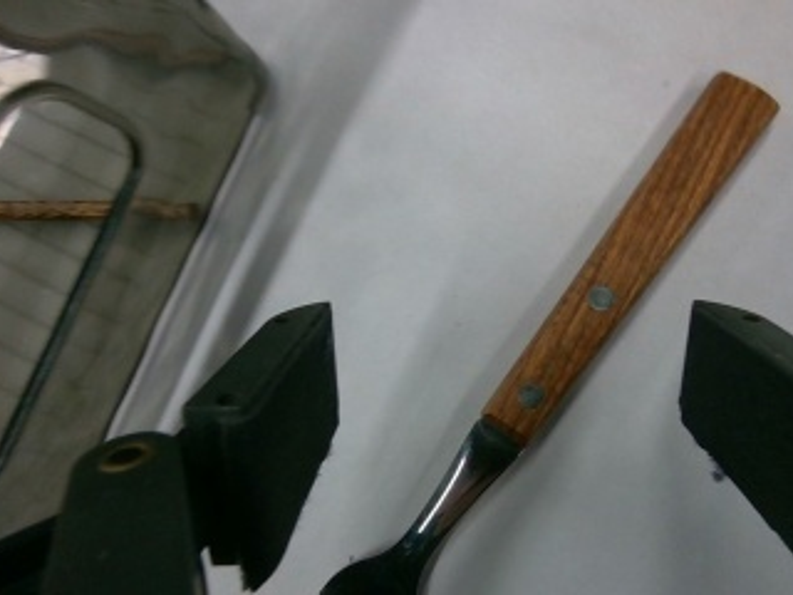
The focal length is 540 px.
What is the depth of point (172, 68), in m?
0.11
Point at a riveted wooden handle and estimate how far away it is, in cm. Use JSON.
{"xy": [732, 112], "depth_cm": 12.1}
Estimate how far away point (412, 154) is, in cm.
14.0
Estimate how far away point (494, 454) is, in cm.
12.3
